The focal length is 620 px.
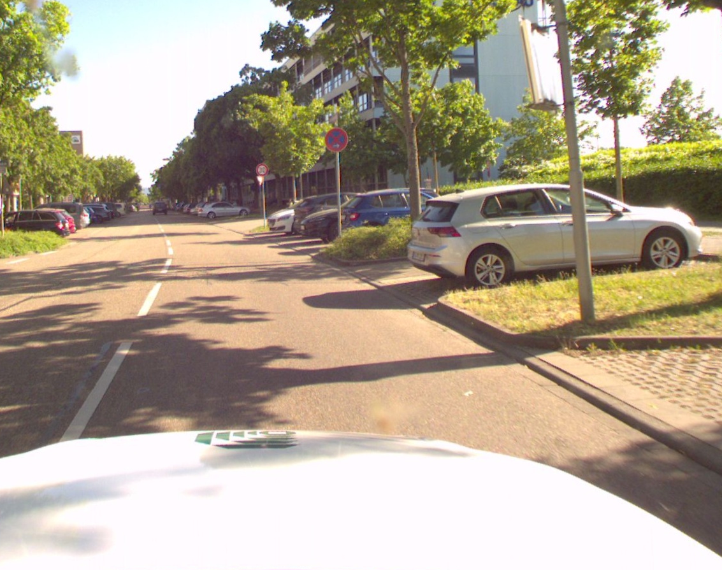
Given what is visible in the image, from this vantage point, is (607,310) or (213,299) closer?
(607,310)

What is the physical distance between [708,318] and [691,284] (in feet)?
5.44

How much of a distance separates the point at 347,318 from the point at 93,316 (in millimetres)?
3333

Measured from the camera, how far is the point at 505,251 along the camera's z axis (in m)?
9.80

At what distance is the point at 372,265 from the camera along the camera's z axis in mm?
13177

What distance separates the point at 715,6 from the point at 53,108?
48.0 meters

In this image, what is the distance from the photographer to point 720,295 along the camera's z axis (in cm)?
764

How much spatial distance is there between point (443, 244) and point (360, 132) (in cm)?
3797

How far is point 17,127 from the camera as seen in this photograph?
119 feet

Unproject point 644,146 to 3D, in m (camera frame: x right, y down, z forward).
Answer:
(12.21, -6.25, 29.96)

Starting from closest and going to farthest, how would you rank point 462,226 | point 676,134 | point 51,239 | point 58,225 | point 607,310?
point 607,310 < point 462,226 < point 51,239 < point 58,225 < point 676,134

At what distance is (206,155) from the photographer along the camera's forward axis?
58.7 m

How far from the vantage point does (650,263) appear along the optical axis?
33.2 ft

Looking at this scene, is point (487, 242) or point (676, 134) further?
point (676, 134)

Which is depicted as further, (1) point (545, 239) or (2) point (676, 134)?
(2) point (676, 134)

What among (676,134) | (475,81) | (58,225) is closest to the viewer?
(58,225)

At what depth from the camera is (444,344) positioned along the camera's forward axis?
267 inches

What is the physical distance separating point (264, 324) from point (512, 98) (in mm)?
53578

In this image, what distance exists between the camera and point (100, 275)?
1217 centimetres

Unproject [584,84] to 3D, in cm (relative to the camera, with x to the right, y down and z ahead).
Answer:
(521, -482, 1569)

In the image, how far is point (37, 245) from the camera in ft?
65.9

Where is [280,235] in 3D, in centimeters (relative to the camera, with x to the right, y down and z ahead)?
(-330, -190, 2443)

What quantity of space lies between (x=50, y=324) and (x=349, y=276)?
6.04 m
